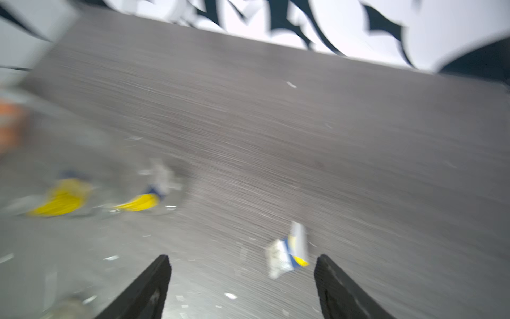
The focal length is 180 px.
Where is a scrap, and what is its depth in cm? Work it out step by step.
Pixel: (288, 254)
Opposite edges: (266, 252), (307, 247)
Apparent size = √((307 − 266)² + (252 − 247)²) = 41 px
Physical size ≈ 6.4 cm
Distance = focal length × physical size / apparent size = 180 × 6.4 / 41 = 28.1 cm
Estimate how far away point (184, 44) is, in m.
0.495
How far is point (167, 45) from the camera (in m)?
0.503
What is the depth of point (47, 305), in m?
0.293
